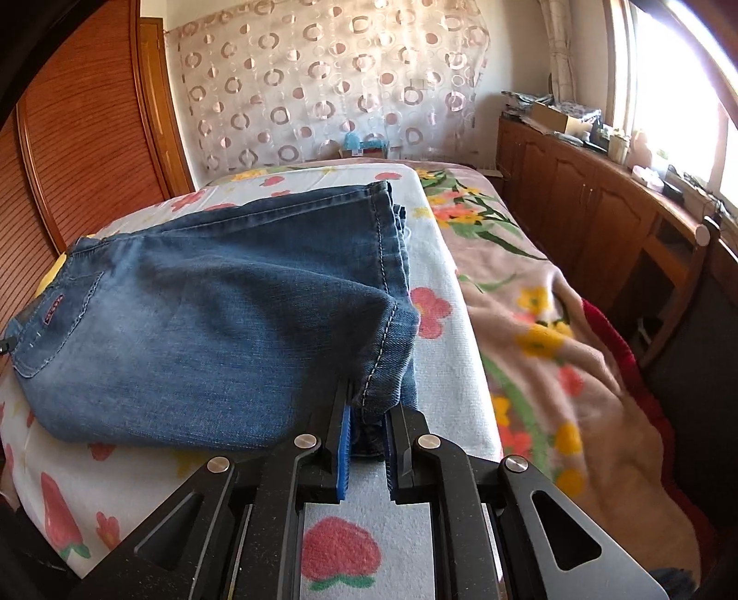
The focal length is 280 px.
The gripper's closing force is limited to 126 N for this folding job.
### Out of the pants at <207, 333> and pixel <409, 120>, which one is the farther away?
Pixel <409, 120>, it's more distant.

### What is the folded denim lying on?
The folded denim is lying on a white cloth printed with fruit and flowers.

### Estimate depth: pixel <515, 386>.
I'd say 38.4 cm.

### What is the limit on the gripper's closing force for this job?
The gripper's closing force is limited to 126 N.

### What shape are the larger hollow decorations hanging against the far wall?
Round rings

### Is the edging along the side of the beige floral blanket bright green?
No, the edging on the beige floral blanket is red.

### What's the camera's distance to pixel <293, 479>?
About 5.9 cm from the camera.

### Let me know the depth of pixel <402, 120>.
Close to 163.4 cm.

